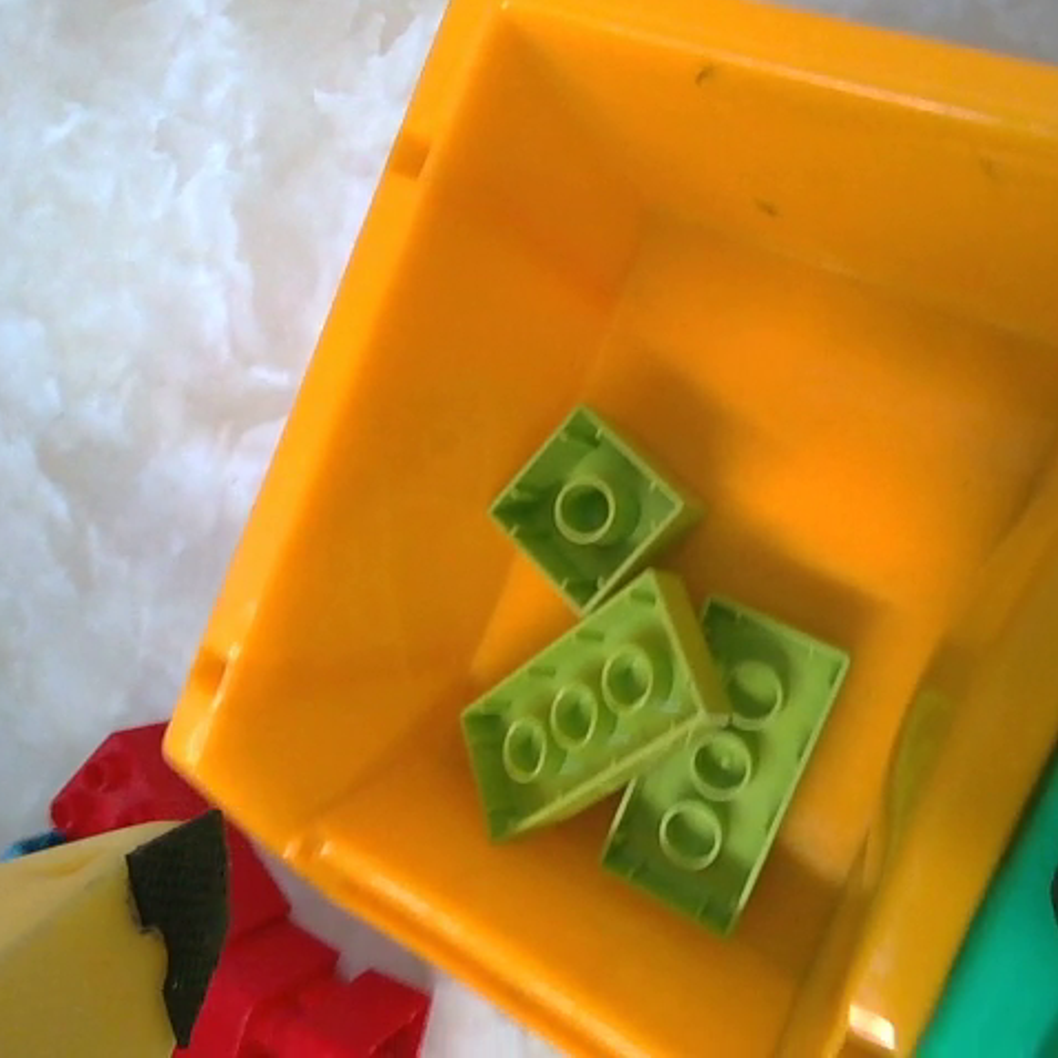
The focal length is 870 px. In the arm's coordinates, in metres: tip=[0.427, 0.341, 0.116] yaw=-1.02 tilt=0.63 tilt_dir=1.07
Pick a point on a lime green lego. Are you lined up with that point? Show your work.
Lime green lego: pixel (700, 820)
Spot straight below the gripper: (785, 746)
Offset right in the picture ≈ -0.019 m
Offset up in the picture ≈ -0.017 m
Picture right, in the arm's axes = (cos(yaw), sin(yaw)) = (cos(-1.02), sin(-1.02)) = (0.523, -0.852)
Picture up, in the arm's axes = (-sin(yaw), cos(yaw)) = (0.852, 0.523)
Move = offset right · picture right + offset up · picture up = -0.019 · (0.523, -0.852) + (-0.017) · (0.852, 0.523) = (-0.024, 0.007) m
Goal = tip + move = (0.427, 0.341) + (-0.024, 0.007) = (0.403, 0.348) m
Length of the move = √((-0.024)² + 0.007²) = 0.025 m
Lined up (within 0.02 m)? 0.025 ≥ 0.02, so no
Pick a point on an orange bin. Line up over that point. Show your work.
Orange bin: pixel (921, 299)
Spot straight below the gripper: (785, 746)
Offset right in the picture ≈ 0.029 m
Offset up in the picture ≈ 0.091 m
Picture right, in the arm's axes = (cos(yaw), sin(yaw)) = (cos(-1.02), sin(-1.02)) = (0.523, -0.852)
Picture up, in the arm's axes = (-sin(yaw), cos(yaw)) = (0.852, 0.523)
Move = offset right · picture right + offset up · picture up = 0.029 · (0.523, -0.852) + 0.091 · (0.852, 0.523) = (0.093, 0.023) m
Goal = tip + move = (0.427, 0.341) + (0.093, 0.023) = (0.520, 0.364) m
Length of the move = √(0.093² + 0.023²) = 0.096 m
Lined up to begin with (within 0.02 m)? 0.096 ≥ 0.02, so no
